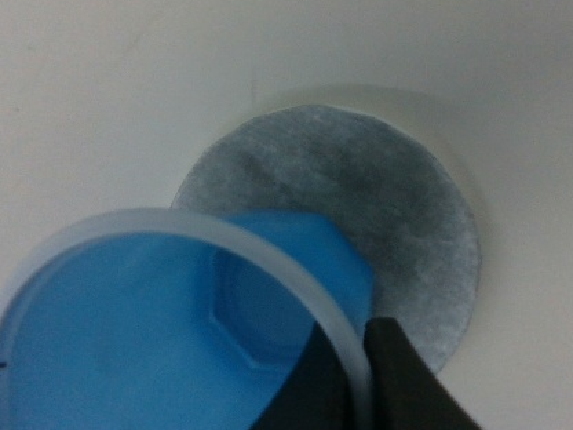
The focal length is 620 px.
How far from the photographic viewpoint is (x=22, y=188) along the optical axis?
188mm

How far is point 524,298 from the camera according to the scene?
171mm

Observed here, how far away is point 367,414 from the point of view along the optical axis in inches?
3.84

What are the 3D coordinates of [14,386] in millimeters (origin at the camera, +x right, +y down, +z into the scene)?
(-65, 41, 154)

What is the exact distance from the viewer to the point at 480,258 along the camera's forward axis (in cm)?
17.0

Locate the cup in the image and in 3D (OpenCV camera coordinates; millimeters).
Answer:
(127, 350), at (-41, 35, 165)

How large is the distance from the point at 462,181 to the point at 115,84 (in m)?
0.10

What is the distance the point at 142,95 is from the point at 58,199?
1.56 inches

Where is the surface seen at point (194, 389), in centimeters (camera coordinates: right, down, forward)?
(-2.4, 4.7, 16.9)

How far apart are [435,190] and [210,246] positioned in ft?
0.22

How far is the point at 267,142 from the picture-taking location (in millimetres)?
173

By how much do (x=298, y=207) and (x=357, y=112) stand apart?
1.21 inches

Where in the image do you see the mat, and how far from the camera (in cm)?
(360, 193), 17.0 cm

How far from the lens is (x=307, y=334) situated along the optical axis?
6.99 inches

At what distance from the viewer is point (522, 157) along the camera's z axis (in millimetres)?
167

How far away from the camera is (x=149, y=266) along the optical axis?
0.574ft
